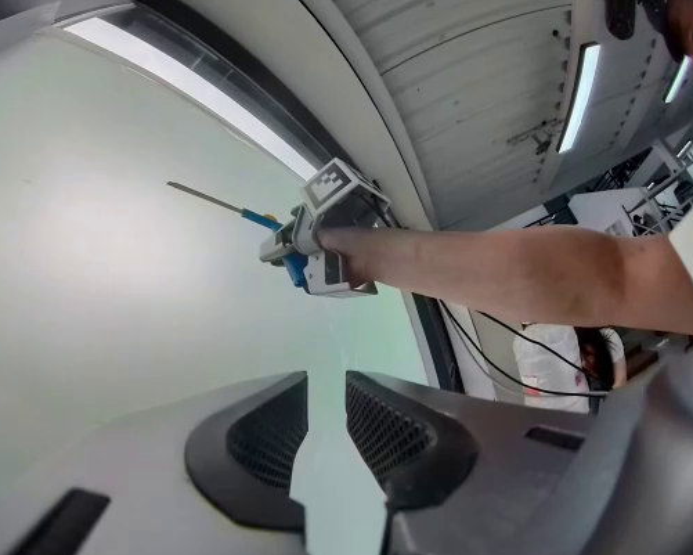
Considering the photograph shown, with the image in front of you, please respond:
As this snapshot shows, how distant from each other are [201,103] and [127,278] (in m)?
0.440

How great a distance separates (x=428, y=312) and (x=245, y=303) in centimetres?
111.8

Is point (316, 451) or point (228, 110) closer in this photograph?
point (316, 451)

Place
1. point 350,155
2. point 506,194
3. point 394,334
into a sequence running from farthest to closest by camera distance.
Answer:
point 506,194, point 350,155, point 394,334

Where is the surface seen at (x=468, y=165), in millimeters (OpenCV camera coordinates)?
(1323, -1179, 1941)

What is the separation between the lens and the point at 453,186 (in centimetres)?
223.7

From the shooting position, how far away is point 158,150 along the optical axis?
21.4cm

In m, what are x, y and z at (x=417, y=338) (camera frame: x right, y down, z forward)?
(0.394, 0.337, 1.126)

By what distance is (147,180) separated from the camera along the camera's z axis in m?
0.193

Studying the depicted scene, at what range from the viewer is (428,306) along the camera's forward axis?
4.026 feet

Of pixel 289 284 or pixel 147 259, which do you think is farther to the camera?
pixel 289 284

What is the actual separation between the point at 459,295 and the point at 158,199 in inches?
15.00

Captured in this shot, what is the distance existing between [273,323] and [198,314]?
12.2cm

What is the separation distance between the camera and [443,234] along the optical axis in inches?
8.05

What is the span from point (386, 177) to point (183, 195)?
59.28 inches

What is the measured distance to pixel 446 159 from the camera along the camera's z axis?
1827 mm

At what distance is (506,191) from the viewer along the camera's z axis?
253.7 cm

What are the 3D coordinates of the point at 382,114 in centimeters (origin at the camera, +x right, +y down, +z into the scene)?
(24.1, -99.0, 108.0)

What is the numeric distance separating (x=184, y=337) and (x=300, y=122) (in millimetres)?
1066

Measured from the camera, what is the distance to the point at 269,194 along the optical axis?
43.5 centimetres

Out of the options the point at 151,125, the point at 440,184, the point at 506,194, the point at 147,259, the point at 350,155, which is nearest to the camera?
the point at 147,259

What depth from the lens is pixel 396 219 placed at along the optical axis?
6.806 ft

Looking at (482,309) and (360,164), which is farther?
(360,164)
